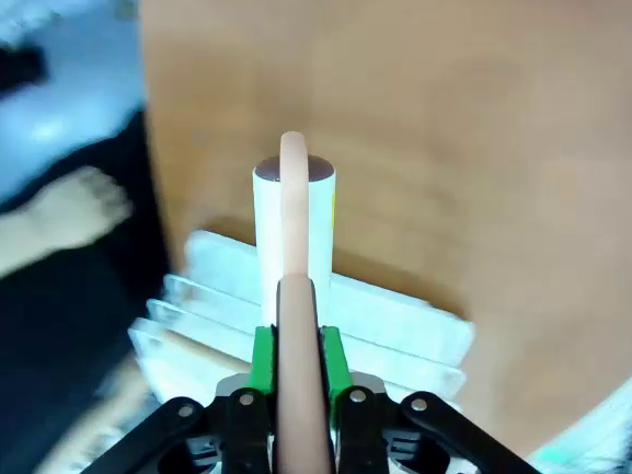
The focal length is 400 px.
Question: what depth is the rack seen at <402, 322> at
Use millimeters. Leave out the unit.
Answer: 403

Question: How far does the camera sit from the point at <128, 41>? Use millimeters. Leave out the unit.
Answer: 1203

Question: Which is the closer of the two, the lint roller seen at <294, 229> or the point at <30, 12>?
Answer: lint roller seen at <294, 229>

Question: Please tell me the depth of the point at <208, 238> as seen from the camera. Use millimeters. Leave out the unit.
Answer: 439

